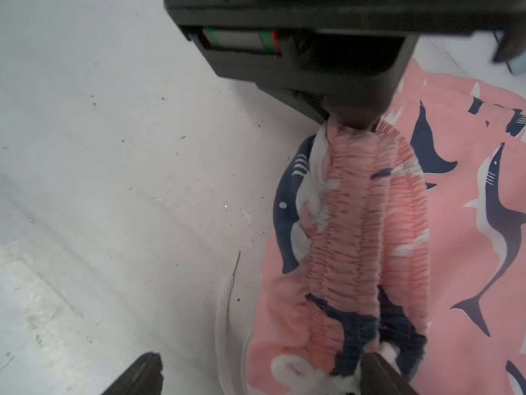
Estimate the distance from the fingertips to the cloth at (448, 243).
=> 7 in
